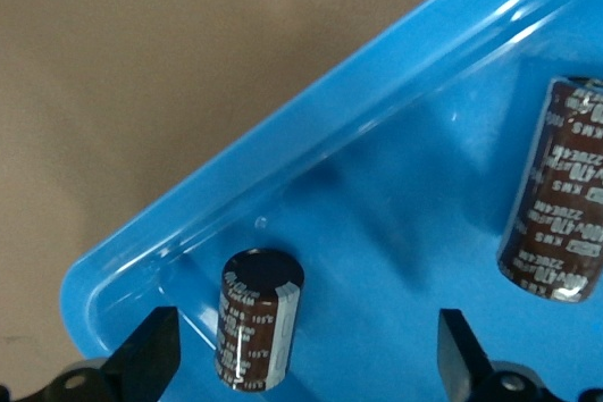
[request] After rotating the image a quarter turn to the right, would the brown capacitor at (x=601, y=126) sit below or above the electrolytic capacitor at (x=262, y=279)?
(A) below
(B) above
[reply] (A)
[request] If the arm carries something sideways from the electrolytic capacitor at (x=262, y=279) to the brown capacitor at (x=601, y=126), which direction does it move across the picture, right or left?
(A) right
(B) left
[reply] (A)
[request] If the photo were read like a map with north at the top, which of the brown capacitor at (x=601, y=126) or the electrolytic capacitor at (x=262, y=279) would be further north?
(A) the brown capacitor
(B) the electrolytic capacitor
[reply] (A)
